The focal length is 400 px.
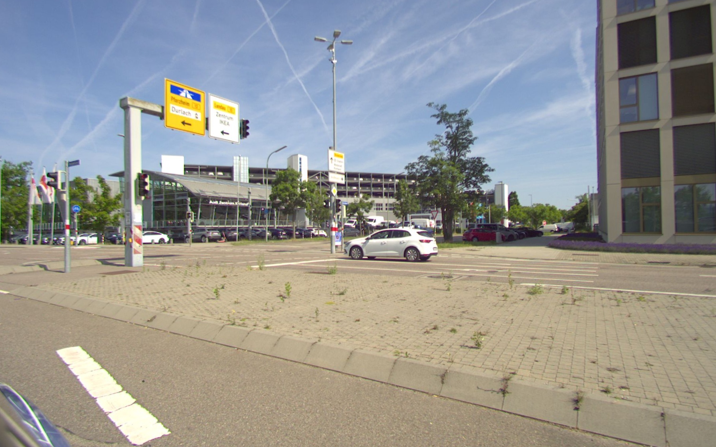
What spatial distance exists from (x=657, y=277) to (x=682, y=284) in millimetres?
1532

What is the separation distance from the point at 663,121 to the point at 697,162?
9.97 feet

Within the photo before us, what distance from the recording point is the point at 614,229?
1036 inches

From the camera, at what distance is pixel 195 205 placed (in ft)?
192

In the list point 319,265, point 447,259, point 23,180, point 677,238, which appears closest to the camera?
point 319,265

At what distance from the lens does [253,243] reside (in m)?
39.1

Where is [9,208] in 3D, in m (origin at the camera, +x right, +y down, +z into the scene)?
(-44.08, -1.91, 48.90)

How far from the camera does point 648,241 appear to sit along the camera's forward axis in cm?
2542

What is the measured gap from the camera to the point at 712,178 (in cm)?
2399

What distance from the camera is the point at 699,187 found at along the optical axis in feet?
80.9

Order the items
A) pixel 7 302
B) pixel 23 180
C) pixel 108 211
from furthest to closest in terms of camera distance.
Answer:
pixel 23 180 → pixel 108 211 → pixel 7 302

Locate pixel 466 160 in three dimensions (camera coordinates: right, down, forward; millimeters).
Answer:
(9115, -5183, 33515)

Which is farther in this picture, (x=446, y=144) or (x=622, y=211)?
(x=446, y=144)

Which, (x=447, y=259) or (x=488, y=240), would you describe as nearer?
(x=447, y=259)

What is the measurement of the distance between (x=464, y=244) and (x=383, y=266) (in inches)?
160

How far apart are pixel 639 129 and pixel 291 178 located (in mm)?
30051

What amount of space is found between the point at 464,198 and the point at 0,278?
30.5 meters

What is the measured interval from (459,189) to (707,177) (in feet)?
47.9

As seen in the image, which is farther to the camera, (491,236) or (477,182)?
(491,236)

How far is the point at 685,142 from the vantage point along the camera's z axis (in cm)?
2465

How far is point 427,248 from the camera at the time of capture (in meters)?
16.5

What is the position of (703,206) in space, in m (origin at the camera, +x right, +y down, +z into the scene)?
(20.97, -1.04, 24.62)

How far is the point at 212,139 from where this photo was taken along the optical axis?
16.6m
